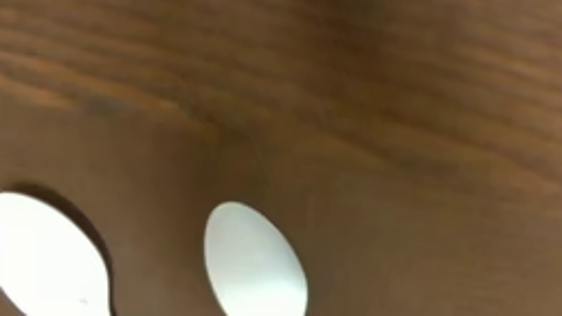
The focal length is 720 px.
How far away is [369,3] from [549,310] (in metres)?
0.164

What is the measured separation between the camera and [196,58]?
330mm

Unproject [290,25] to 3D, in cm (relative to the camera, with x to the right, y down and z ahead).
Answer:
(0.5, -6.0, 33.8)

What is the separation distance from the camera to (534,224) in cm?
31.7

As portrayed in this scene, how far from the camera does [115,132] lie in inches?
12.49

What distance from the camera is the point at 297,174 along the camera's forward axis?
12.48 inches

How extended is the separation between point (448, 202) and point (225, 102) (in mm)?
110

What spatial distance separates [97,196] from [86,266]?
0.106 ft

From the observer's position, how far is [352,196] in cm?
31.6

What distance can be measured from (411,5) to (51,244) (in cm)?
19.6

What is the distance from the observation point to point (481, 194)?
32.0 cm

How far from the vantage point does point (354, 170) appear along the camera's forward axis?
319 millimetres

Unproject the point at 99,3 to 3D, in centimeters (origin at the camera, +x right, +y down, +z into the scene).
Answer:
(-8.1, -6.8, 33.4)

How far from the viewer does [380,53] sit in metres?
0.336

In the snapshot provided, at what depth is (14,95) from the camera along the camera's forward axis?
0.319 m

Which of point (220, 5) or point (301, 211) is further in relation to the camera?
point (220, 5)

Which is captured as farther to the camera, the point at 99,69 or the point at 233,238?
the point at 99,69

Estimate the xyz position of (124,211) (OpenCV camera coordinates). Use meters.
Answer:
(-0.066, 0.023, 0.307)

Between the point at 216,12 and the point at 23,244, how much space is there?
0.134 m

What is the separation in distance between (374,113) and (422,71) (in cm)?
3.2

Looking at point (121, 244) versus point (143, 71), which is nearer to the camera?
point (121, 244)
